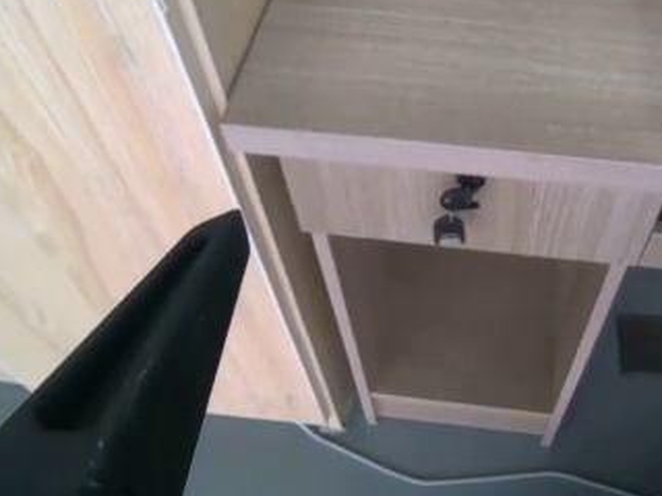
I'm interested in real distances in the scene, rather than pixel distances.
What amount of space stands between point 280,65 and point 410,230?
16.6cm

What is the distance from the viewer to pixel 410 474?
3.433ft

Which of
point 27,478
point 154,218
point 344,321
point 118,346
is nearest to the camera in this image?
point 27,478

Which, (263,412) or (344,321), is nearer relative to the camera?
(344,321)

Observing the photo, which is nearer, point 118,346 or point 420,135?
point 118,346

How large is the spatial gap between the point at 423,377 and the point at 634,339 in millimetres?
393

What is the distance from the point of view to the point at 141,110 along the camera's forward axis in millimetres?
502

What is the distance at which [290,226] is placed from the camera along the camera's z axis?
2.185 feet

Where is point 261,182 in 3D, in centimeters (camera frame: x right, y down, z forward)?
(-5.4, -5.3, 57.9)

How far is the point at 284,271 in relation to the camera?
682mm

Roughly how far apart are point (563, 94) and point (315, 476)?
784 mm

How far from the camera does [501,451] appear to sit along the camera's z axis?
1.04 meters

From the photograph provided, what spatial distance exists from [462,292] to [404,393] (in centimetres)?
18.8

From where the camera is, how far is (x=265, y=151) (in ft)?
1.63

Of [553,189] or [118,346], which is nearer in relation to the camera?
[118,346]

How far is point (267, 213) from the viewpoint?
0.61 metres

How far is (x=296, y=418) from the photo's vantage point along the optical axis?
1.01 m

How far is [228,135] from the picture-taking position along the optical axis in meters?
0.49

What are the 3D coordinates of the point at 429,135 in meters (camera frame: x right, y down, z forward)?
(0.068, -0.076, 0.458)

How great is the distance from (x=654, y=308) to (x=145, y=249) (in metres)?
0.87

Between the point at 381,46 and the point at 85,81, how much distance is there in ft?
0.68

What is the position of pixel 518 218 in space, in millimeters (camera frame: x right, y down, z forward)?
(149, -24, 524)

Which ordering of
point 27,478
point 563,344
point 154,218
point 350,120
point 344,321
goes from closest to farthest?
point 27,478 → point 350,120 → point 154,218 → point 344,321 → point 563,344
